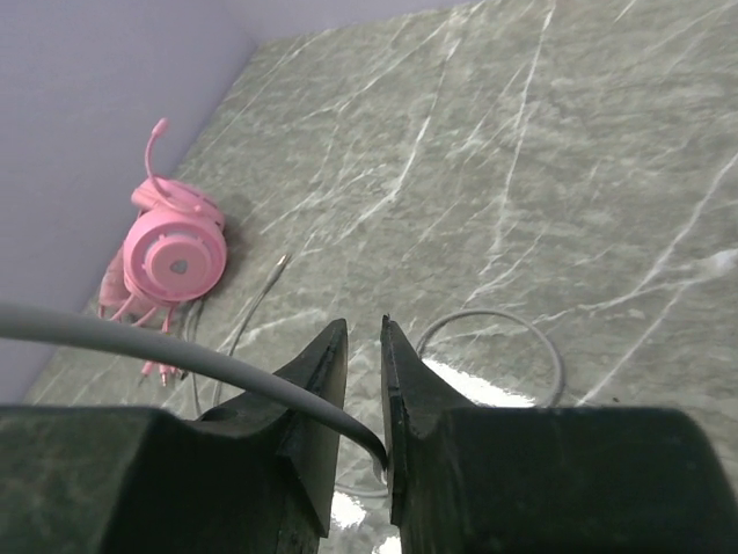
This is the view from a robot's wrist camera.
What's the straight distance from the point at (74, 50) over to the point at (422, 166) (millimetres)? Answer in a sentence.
Measured in 3D, the distance from the point at (74, 50) to the point at (422, 166) is 545 mm.
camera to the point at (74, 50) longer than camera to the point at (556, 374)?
yes
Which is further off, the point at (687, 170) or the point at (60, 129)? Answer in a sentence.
Between the point at (687, 170) and the point at (60, 129), the more distant from the lens is the point at (60, 129).
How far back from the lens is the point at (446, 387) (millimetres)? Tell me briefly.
The depth at the point at (446, 387) is 91 mm.
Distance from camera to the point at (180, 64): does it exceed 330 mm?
yes
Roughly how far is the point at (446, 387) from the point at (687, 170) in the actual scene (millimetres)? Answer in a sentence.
The straight-line distance between the point at (446, 387) and the point at (687, 170) is 297 mm.
